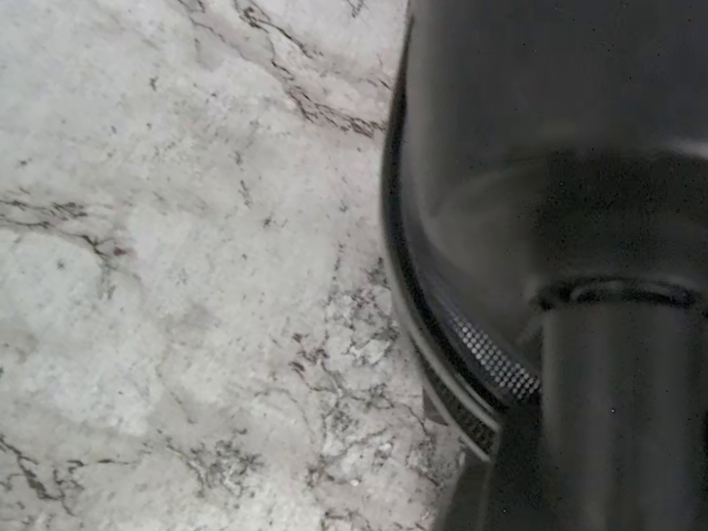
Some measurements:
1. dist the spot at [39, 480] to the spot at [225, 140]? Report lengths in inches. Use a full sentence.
The spot at [39, 480] and the spot at [225, 140] are 4.7 inches apart.
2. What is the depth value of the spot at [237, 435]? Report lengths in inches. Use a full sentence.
The spot at [237, 435] appears at a camera distance of 9.7 inches.
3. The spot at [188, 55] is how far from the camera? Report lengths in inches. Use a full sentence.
In this image, the depth of the spot at [188, 55] is roughly 11.2 inches.
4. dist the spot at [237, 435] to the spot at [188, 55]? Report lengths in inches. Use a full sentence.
The spot at [237, 435] and the spot at [188, 55] are 5.3 inches apart.
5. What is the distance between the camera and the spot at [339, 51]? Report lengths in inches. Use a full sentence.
The z-distance from the camera to the spot at [339, 51] is 11.0 inches.
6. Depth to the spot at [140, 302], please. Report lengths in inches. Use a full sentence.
Relative to the camera, the spot at [140, 302] sits at a depth of 10.3 inches.
